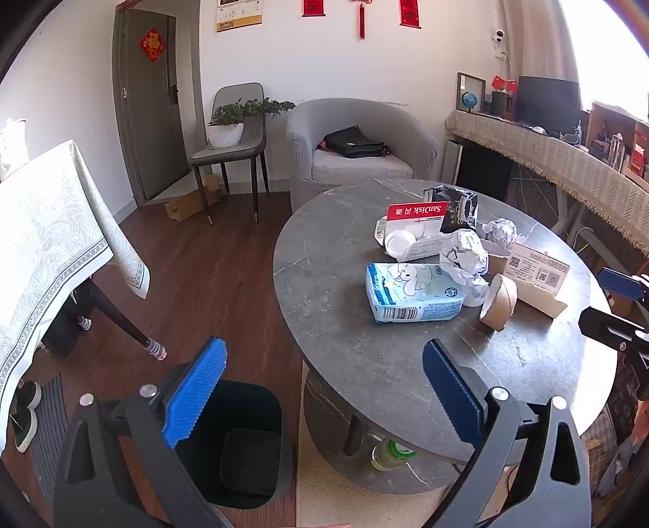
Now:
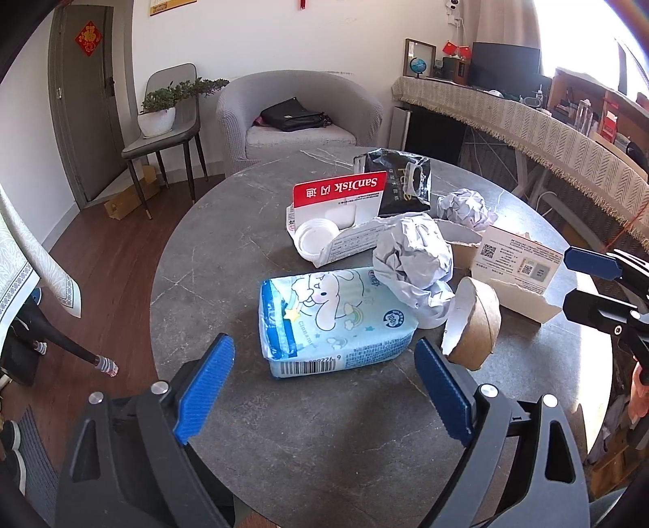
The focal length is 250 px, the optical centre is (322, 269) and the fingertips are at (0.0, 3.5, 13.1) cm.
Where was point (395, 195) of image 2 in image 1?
[451, 219]
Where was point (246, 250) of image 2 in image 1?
[346, 248]
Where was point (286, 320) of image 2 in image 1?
[385, 287]
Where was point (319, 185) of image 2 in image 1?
[404, 207]
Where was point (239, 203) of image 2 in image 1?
[333, 215]
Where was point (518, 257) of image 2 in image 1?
[536, 267]
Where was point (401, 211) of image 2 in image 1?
[456, 229]
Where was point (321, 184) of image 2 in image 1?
[405, 206]
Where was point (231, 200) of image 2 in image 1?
[326, 212]
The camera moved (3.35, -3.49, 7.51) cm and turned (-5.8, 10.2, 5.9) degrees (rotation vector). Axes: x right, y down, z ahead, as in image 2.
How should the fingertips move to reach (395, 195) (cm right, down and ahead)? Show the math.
Same point in image 1: (451, 219)
Lens distortion: too large to triangulate
Depth by eye ≈ 20.2 cm
Right of the camera ≈ 6.3 cm
Down from the camera ≈ -6.4 cm
From the fingertips = (right, down, depth) - fingertips = (6.3, -6.4, 20.2) - (0.0, 3.5, 13.1) = (6.3, -9.9, 7.1) cm
Between the fingers? no
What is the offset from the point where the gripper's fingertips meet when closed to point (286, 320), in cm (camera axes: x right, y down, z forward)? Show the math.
Same point in image 1: (385, 287)
Lens distortion: small
With the camera's turn undone = (385, 287) rotated by (5.8, -10.2, -5.9) degrees = (339, 257)
Shift in y = 257 - 320 = -63 px
Pixels from centre = 257 - 269 = -12 px
Depth = (focal length * move down - pixels from centre * move ahead) / shift = (250 * (-3.49) - (-12) * 7.51) / (-63) = (-872.5 - (-90.12)) / (-63) = -782.38 / (-63) = 12.4 cm
Right of the camera = (x - centre x) * depth / focal length = (286 - 322) * 12.4 / 250 = -1.8 cm
Down from the camera = (y - centre y) * depth / focal length = (320 - 269) * 12.4 / 250 = 2.5 cm
From the fingertips = (right, down, depth) - fingertips = (-1.8, 2.5, 12.4) - (0.0, 3.5, 13.1) = (-1.8, -1.0, -0.7) cm
Between the fingers? yes
